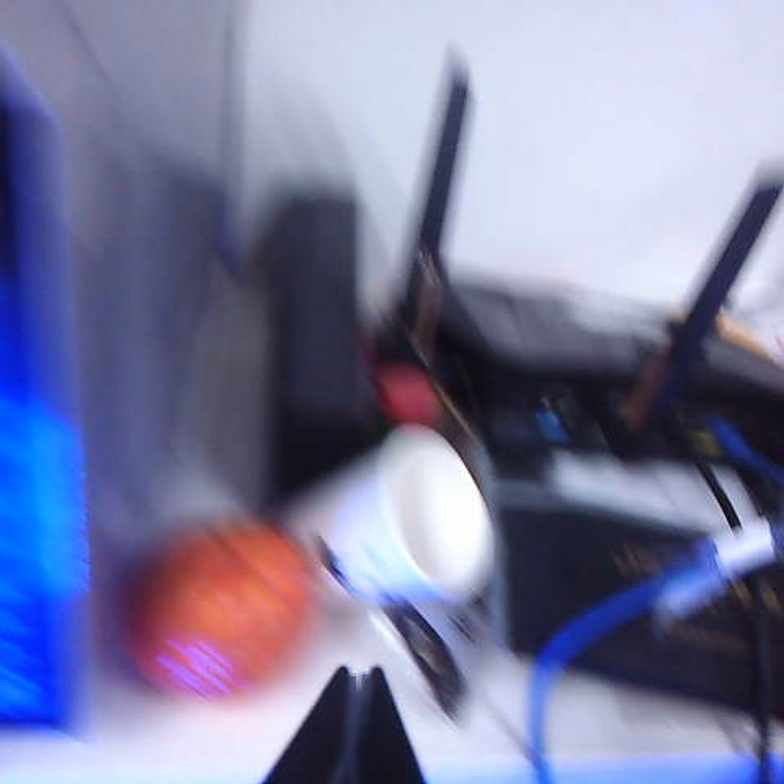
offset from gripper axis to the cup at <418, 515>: 0.1 centimeters right; 14.5 centimeters down
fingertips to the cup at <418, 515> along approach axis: 19.7 centimeters
